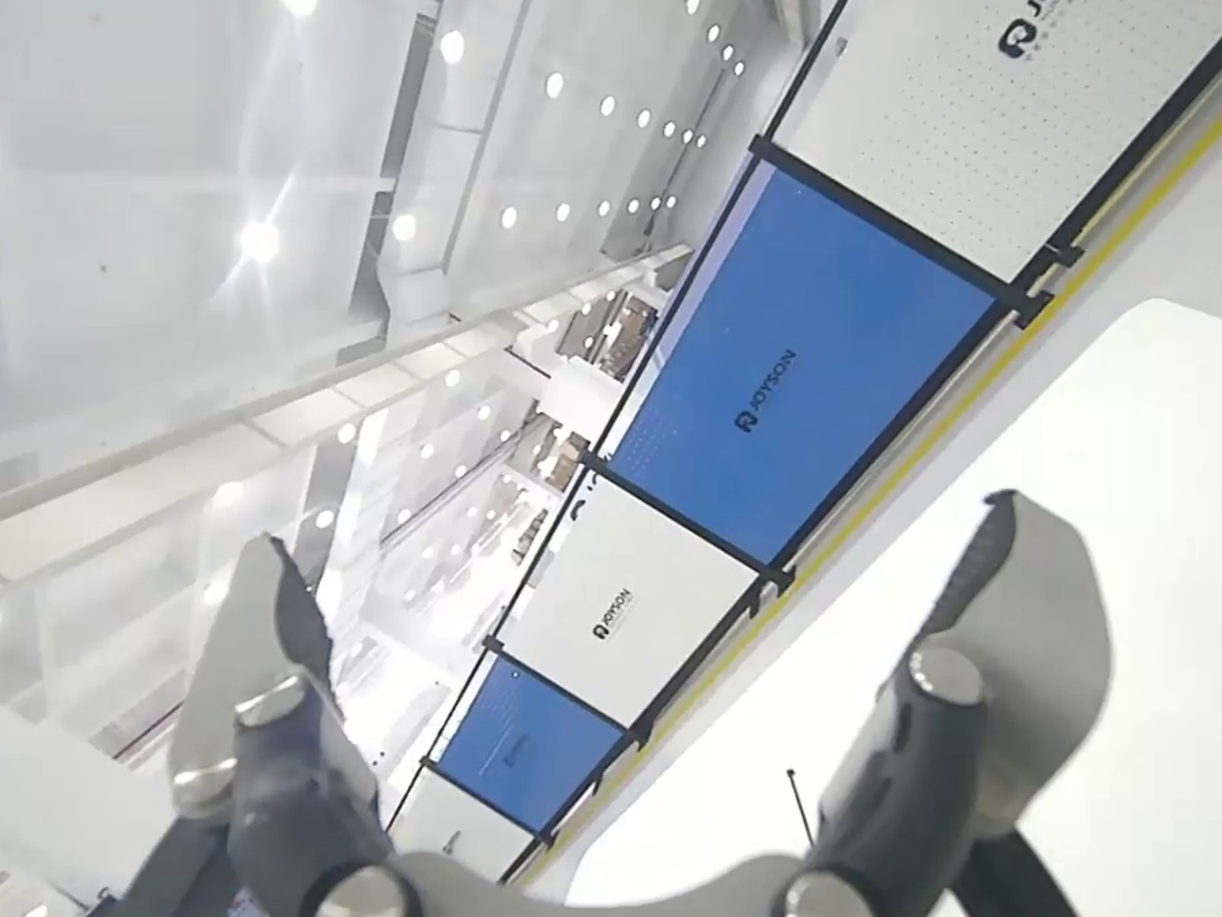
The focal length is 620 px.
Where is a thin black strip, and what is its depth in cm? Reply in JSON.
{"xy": [768, 150], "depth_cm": 203.8}
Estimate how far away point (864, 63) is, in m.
1.85
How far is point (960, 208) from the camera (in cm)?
197.0
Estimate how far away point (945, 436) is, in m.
2.09
